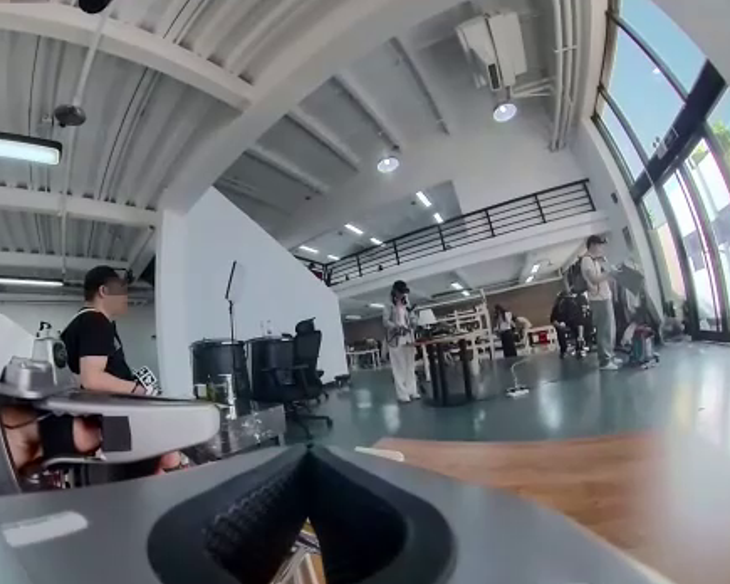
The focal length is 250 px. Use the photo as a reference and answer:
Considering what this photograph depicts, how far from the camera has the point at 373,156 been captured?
7.228 metres

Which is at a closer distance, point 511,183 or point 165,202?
point 165,202

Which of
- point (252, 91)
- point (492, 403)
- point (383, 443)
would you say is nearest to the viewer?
point (383, 443)

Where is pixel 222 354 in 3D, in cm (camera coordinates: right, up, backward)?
(-154.2, -67.5, -241.0)

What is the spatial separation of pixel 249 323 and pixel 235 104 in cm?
253.1

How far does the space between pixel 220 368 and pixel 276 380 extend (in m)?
0.630

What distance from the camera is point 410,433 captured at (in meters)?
2.030

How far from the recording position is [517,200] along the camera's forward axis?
18.334ft

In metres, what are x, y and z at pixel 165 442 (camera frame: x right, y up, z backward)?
(-0.109, -0.083, -0.099)

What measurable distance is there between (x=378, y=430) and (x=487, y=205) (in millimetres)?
5989

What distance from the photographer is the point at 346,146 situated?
661.1 cm

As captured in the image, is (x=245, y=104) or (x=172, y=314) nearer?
(x=245, y=104)

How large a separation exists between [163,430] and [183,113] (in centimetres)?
227.3

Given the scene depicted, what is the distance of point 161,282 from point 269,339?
157.3 cm

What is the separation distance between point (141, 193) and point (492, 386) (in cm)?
483.6

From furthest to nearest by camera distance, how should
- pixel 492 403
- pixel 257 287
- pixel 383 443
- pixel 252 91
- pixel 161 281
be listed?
pixel 257 287 > pixel 492 403 > pixel 161 281 > pixel 252 91 > pixel 383 443

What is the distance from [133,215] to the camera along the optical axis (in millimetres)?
2046

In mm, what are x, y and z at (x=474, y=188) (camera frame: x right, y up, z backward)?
(2811, 2625, -6243)

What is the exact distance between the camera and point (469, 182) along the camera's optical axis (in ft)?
20.661

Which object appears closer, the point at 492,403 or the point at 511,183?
the point at 492,403

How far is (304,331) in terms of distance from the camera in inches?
105.99

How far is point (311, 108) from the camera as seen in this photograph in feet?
17.033

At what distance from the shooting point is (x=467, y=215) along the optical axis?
6.223m
